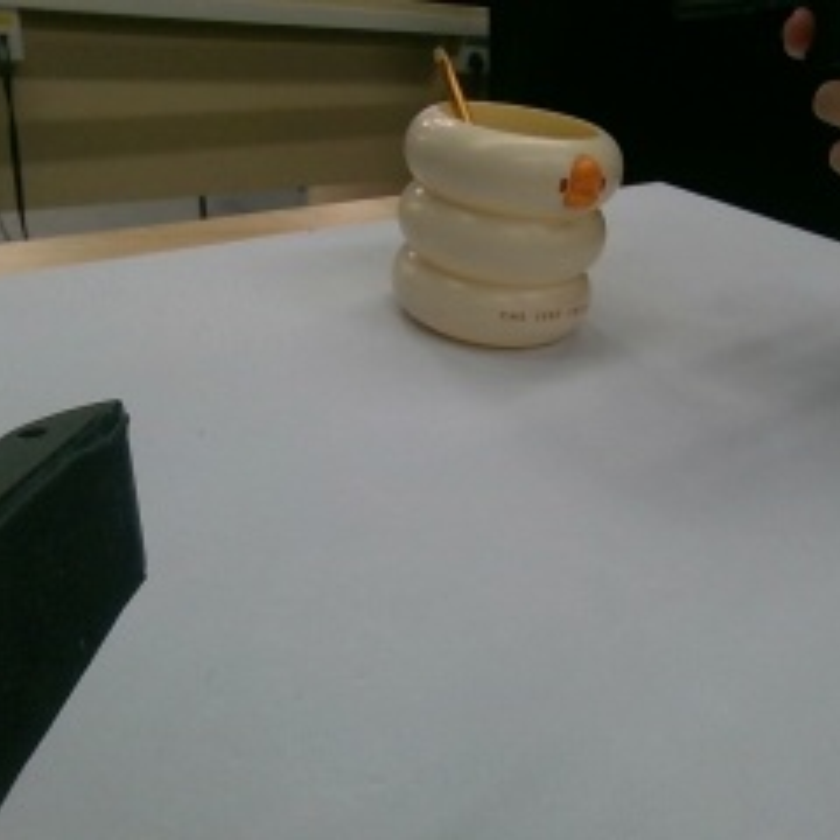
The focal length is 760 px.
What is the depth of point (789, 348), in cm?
41.8
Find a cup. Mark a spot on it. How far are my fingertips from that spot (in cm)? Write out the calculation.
Where the fingertips would meet: at (501, 434), depth ~ 11.2 cm
Cup: at (498, 229), depth ~ 33.9 cm
Forward = object depth - fingertip depth = 33.9 - 11.2 = 22.7 cm
Right of the fingertips ~ 1.9 cm
Down from the fingertips ~ -8.7 cm
Total distance = sqrt(forward**2 + right**2 + down**2) = sqrt(22.7**2 + 1.9**2 + (-8.7)**2) = 24.4 cm
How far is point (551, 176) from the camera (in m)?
0.32
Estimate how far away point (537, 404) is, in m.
0.33
